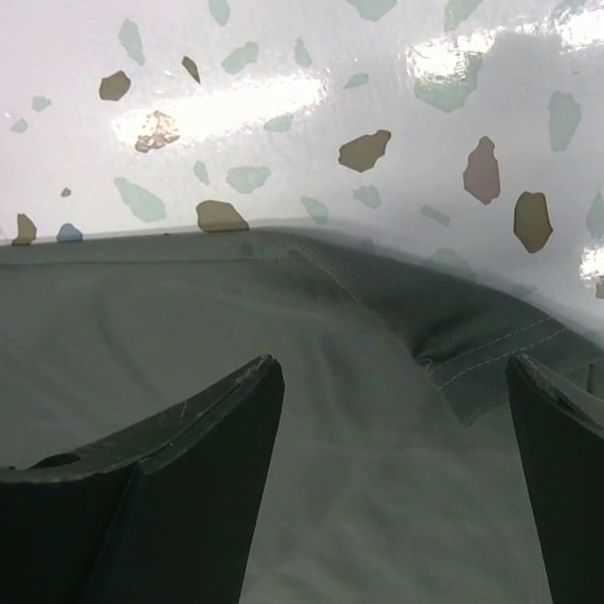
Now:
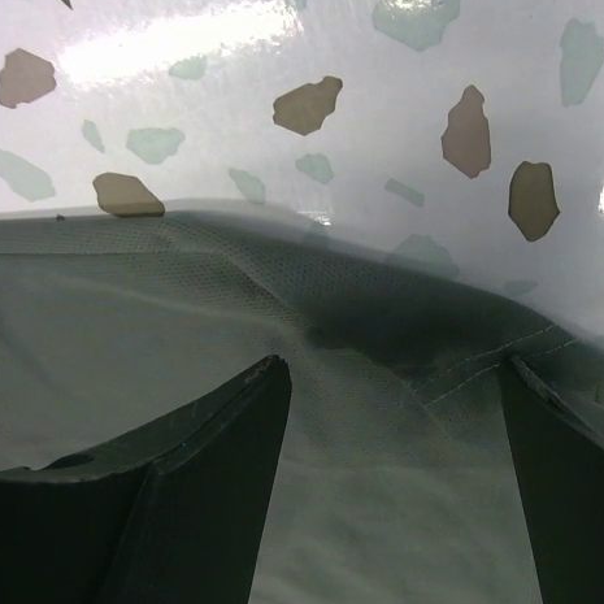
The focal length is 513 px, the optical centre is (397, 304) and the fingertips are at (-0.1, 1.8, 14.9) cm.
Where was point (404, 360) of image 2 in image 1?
[426, 349]
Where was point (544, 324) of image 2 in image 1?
[543, 317]
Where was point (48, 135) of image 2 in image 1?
[168, 172]
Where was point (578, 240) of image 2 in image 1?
[568, 253]
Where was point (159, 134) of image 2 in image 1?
[251, 171]
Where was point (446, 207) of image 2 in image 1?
[466, 226]
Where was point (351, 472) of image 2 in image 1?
[384, 454]
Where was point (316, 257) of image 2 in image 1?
[365, 264]
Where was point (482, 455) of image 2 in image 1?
[496, 437]
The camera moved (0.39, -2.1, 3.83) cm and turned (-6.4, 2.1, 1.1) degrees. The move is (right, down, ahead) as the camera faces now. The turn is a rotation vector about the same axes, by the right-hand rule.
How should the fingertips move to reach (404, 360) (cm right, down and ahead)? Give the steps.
Match in image 1: (426, 349)
Lens distortion: small
Without the rotation = (426, 349) rotated by (6.4, -2.1, -1.1) degrees = (407, 291)
Disparity in y = 291 - 360 = -69 px
Pixels from centre = 291 - 304 = -13 px
Depth = (focal length * move down - pixels from centre * move ahead) / disparity = (513 * (-2.1) - (-13) * 3.83) / (-69) = (-1077.3 - (-49.79)) / (-69) = -1027.51 / (-69) = 14.9 cm
Right of the camera = (x - centre x) * depth / focal length = (404 - 397) * 14.9 / 513 = 0.2 cm
Down from the camera = (y - centre y) * depth / focal length = (360 - 304) * 14.9 / 513 = 1.6 cm
Offset = (right, down, depth) - fingertips = (0.2, 1.6, 14.9) - (-0.1, 1.8, 14.9) = (0.3, -0.2, 0.0) cm
Would closing now pinch that exact spot? yes
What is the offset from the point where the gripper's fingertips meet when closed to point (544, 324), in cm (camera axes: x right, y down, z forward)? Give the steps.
Match in image 1: (543, 317)
Lens distortion: small
Without the rotation = (543, 317) rotated by (6.4, -2.1, -1.1) degrees = (523, 257)
Disparity in y = 257 - 324 = -67 px
Pixels from centre = 257 - 304 = -47 px
Depth = (focal length * move down - pixels from centre * move ahead) / disparity = (513 * (-2.1) - (-47) * 3.83) / (-67) = (-1077.3 - (-180.01)) / (-67) = -897.29 / (-67) = 13.4 cm
Right of the camera = (x - centre x) * depth / focal length = (544 - 397) * 13.4 / 513 = 3.8 cm
Down from the camera = (y - centre y) * depth / focal length = (324 - 304) * 13.4 / 513 = 0.5 cm
Offset = (right, down, depth) - fingertips = (3.8, 0.5, 13.4) - (-0.1, 1.8, 14.9) = (3.9, -1.3, -1.5) cm
Would closing now pinch that exact spot? no
